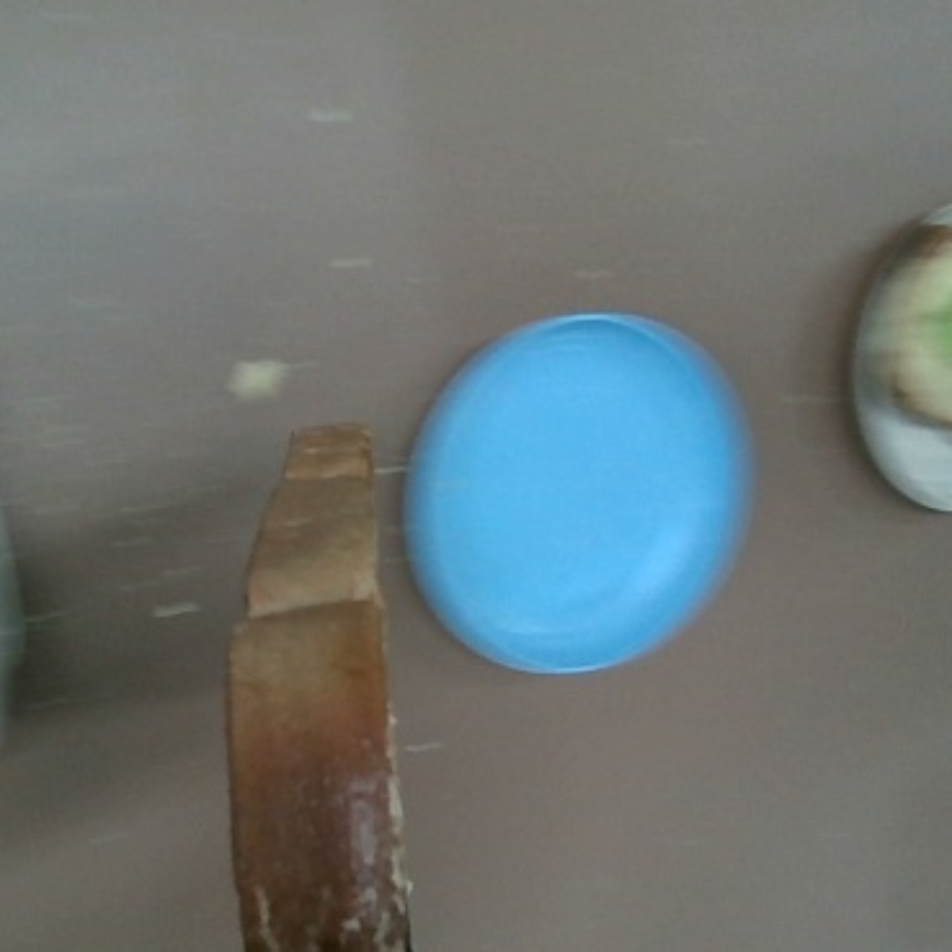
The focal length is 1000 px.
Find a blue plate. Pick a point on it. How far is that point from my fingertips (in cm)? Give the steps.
Where the fingertips would meet: pixel (340, 918), depth: about 16.4 cm
Blue plate: pixel (581, 491), depth: about 56.8 cm
Forward = object depth - fingertip depth = 56.8 - 16.4 = 40.4 cm
Right of the fingertips: about 11.2 cm
Down from the fingertips: about -9.0 cm
Straight-line distance = sqrt(forward^2 + right^2 + down^2) = sqrt(40.4^2 + 11.2^2 + (-9.0)^2) = 42.9 cm
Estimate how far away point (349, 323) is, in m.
0.508
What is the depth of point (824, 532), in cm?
64.3
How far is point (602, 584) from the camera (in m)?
0.585
